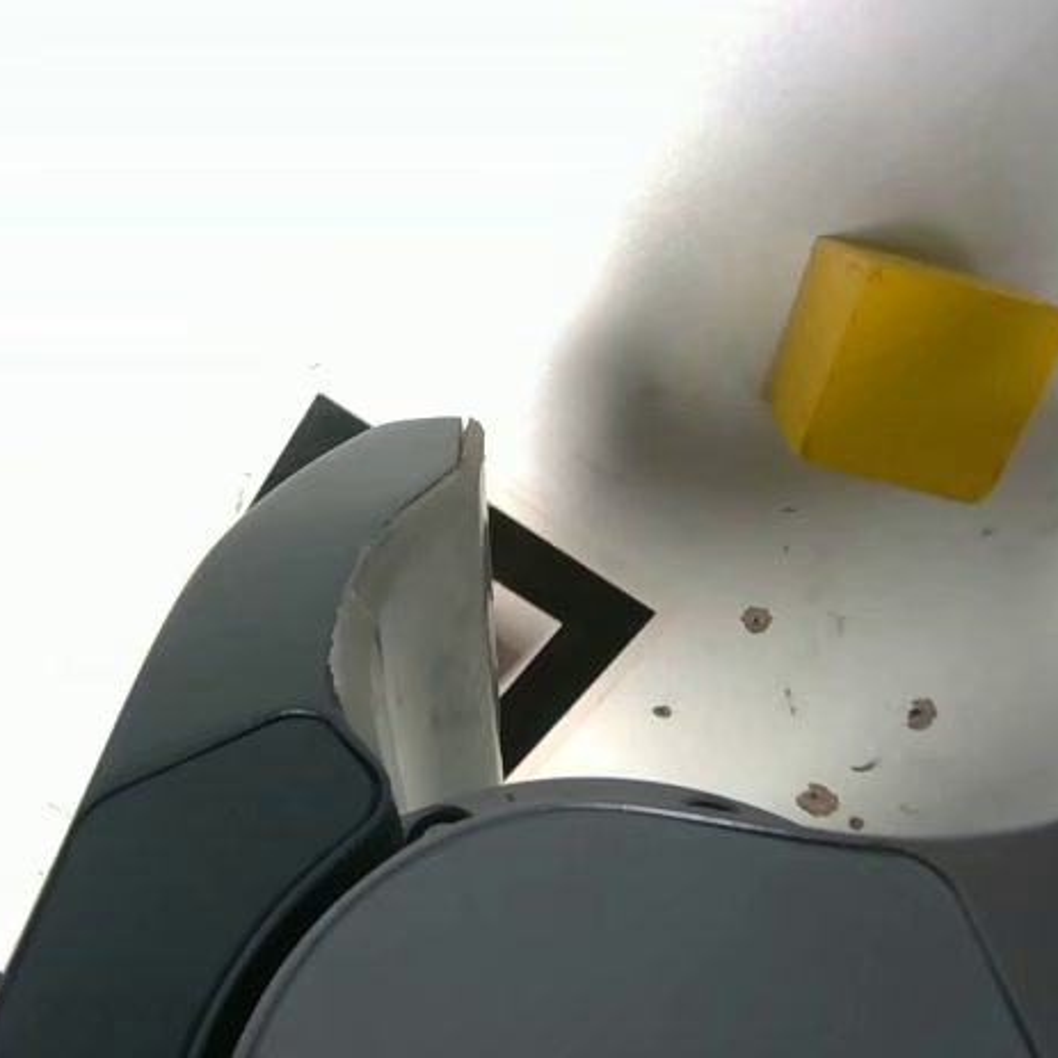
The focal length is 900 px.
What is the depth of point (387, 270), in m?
0.21
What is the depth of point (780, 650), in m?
0.24
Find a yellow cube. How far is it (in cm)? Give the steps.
Location: (915, 366)
Endpoints: (785, 334), (1028, 415)
Size in the image = sqrt((1028 - 785)^2 + (415 - 334)^2) = 256 px
Physical size ≈ 5.1 cm
Distance = focal length * physical size / size in the image = 900 * 5.1 / 256 = 17.9 cm
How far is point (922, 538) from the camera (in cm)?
22.5
